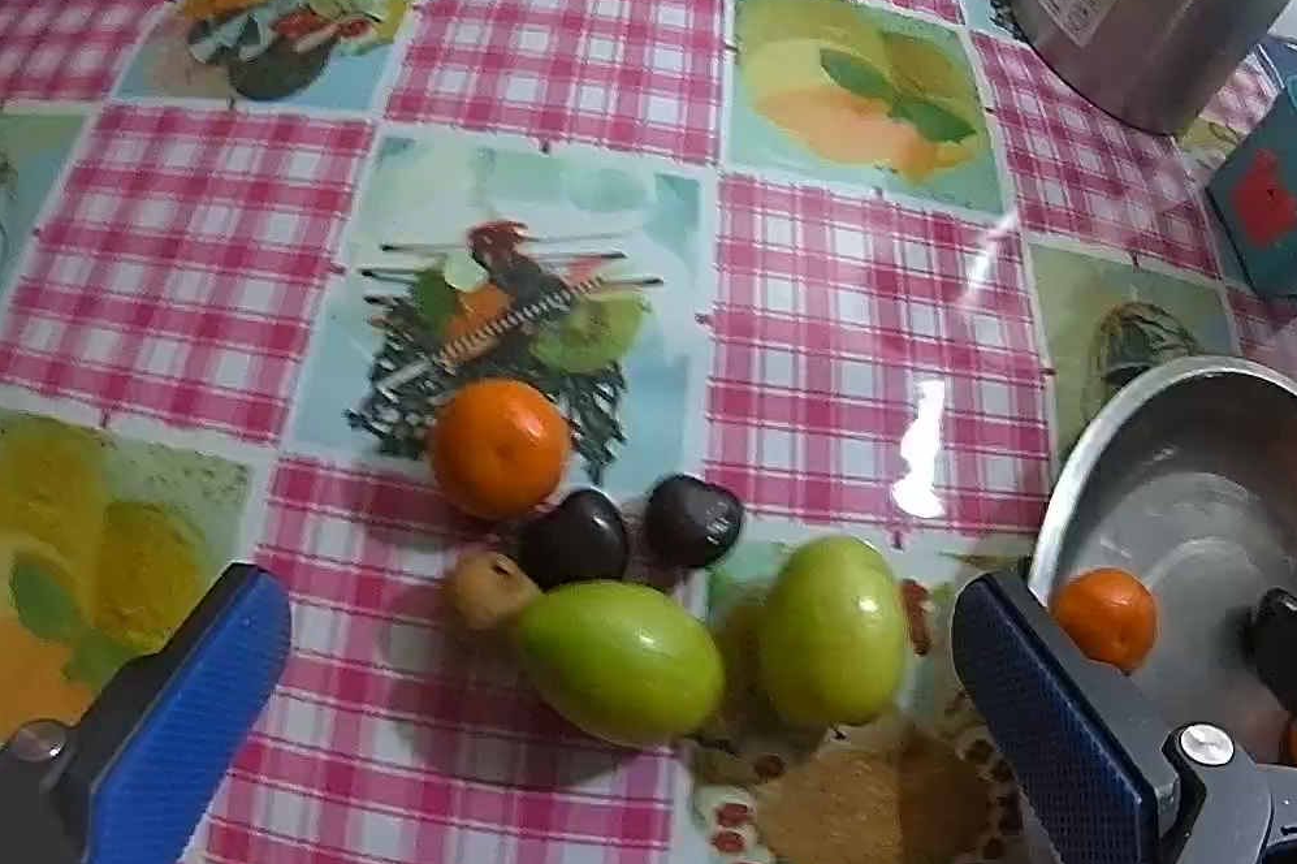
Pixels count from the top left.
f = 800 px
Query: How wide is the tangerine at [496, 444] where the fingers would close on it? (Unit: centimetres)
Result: approx. 3.4 centimetres
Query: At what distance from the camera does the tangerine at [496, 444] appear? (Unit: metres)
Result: approx. 0.191 metres
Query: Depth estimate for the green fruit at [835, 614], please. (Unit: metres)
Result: approx. 0.176 metres
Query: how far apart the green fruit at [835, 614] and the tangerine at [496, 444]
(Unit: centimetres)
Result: approx. 9.1 centimetres
